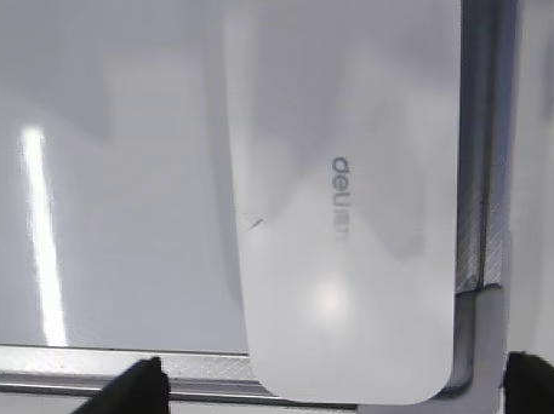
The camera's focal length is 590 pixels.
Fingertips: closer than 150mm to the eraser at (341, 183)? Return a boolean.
true
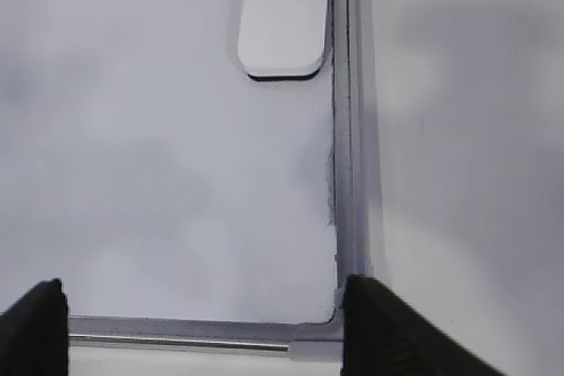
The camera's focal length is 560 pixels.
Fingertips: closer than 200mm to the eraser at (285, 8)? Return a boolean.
false
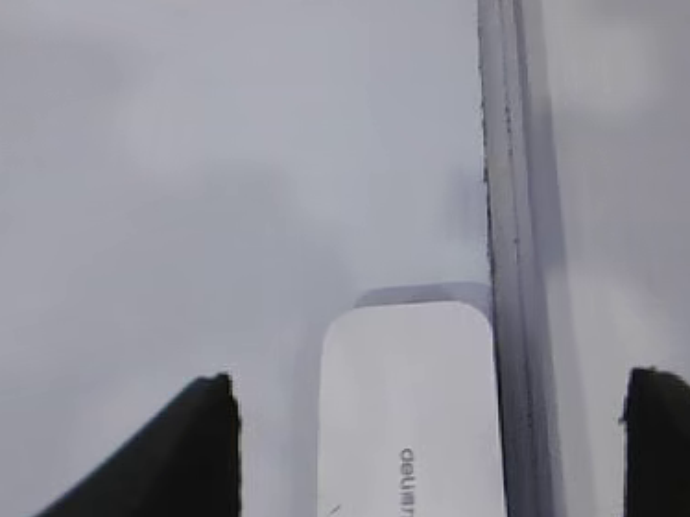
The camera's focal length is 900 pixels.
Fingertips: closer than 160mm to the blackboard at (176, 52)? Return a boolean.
false
